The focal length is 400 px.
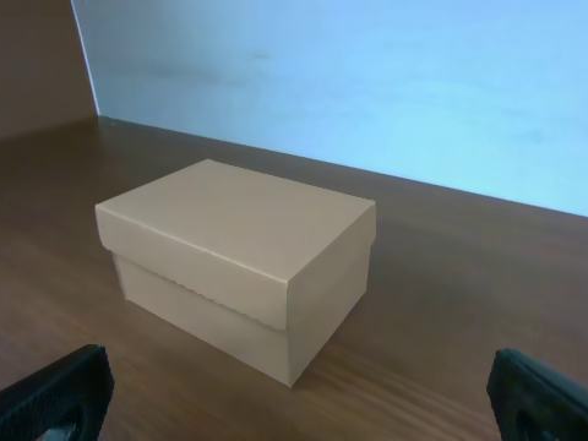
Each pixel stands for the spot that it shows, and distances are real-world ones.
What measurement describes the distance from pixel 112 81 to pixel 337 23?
1.984 feet

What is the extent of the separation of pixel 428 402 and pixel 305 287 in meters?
0.12

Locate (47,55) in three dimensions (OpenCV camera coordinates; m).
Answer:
(-0.552, -0.369, 0.892)

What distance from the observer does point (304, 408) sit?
0.28 metres

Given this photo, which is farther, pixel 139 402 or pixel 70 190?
pixel 70 190

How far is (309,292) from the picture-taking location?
10.70 inches

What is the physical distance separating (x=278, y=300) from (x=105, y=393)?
0.529 ft

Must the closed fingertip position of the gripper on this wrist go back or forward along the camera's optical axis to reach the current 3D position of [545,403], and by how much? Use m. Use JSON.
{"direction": "back", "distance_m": 0.022}

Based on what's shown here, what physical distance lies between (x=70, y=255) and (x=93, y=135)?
0.50 metres

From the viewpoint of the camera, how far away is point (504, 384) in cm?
8.8

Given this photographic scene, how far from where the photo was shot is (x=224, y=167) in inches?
16.16

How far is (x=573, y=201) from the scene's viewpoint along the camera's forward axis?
52.7 cm

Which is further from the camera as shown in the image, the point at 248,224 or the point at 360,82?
the point at 360,82

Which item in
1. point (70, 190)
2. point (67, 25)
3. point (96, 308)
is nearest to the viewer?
point (96, 308)

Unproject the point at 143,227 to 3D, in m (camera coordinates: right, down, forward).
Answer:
(-0.114, 0.005, 0.304)

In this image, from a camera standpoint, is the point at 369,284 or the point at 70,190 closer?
the point at 369,284

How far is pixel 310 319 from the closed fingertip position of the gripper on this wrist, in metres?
0.20

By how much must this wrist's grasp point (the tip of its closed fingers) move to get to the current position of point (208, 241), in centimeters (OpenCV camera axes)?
(-6.2, -1.9, 18.7)

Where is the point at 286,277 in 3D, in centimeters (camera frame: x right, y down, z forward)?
(-0.5, 3.5, 24.5)

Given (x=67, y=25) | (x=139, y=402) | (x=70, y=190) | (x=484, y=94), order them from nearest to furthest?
(x=139, y=402) → (x=484, y=94) → (x=70, y=190) → (x=67, y=25)

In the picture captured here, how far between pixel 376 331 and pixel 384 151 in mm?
377

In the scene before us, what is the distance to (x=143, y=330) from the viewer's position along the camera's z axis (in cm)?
34.7

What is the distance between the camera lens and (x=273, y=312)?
0.26m

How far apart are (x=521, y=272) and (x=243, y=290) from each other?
1.029 feet

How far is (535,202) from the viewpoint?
1.818 feet

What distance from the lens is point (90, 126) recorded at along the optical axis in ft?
3.02

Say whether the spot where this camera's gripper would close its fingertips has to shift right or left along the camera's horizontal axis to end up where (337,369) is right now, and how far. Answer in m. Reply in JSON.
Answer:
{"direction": "right", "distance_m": 0.032}
